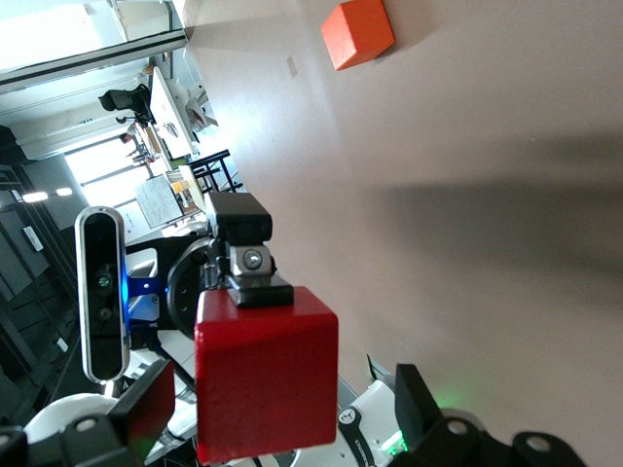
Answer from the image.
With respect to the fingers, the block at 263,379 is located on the left.
